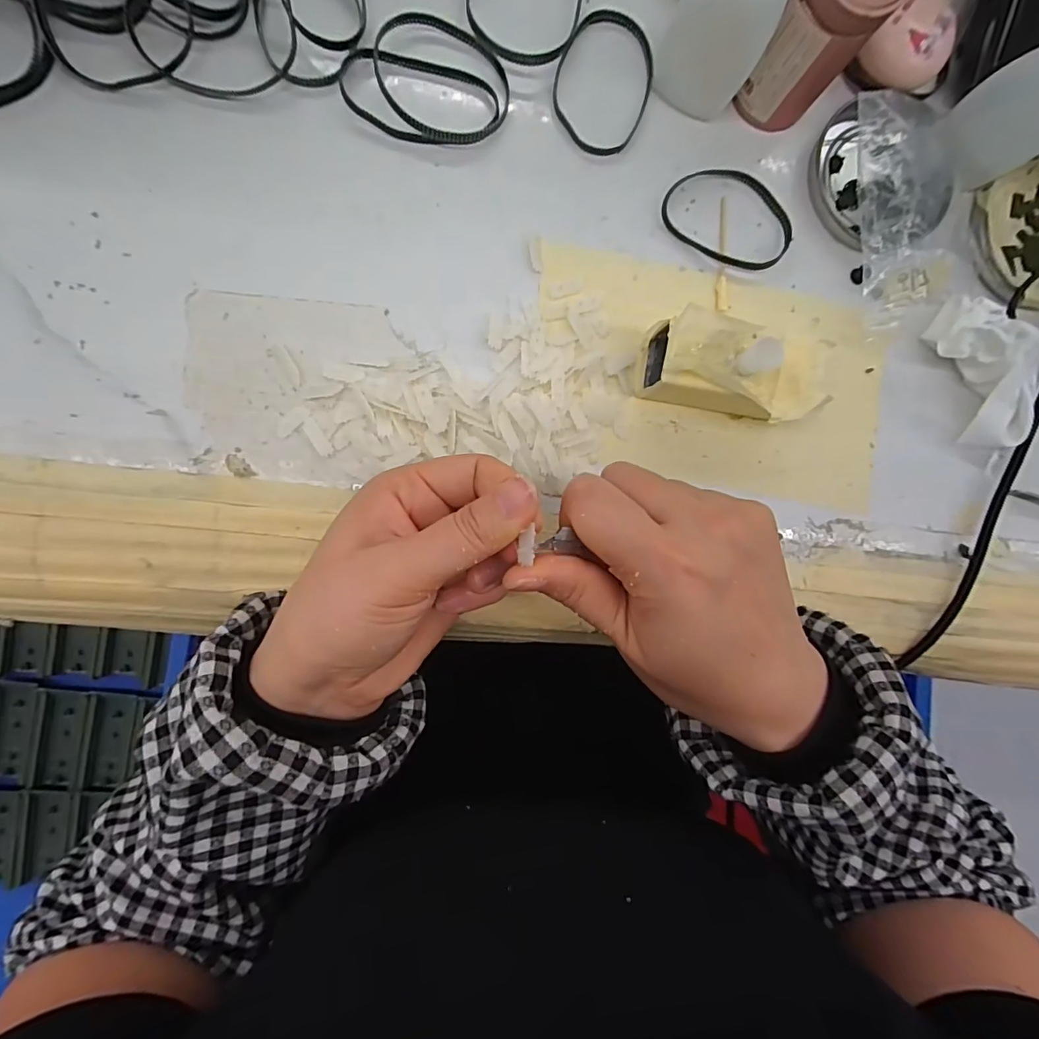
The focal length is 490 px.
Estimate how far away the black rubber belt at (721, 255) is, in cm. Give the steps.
Edges: (662, 221), (790, 221)
Actual span ≈ 6.7 cm
Span in the image = 790 − 662 = 128 px
Distance from the camera = focal length × actual span ÷ span in the image = 490 × 6.7 ÷ 128 = 25.6 cm
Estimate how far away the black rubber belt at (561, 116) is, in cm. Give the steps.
Edges: (602, 9), (602, 157)
Actual span ≈ 7.4 cm
Span in the image = 157 − 9 = 148 px
Distance from the camera = focal length × actual span ÷ span in the image = 490 × 7.4 ÷ 148 = 24.5 cm
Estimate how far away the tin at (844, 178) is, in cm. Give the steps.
Edges: (859, 94), (859, 250)
Actual span ≈ 8.2 cm
Span in the image = 250 − 94 = 156 px
Distance from the camera = focal length × actual span ÷ span in the image = 490 × 8.2 ÷ 156 = 25.8 cm
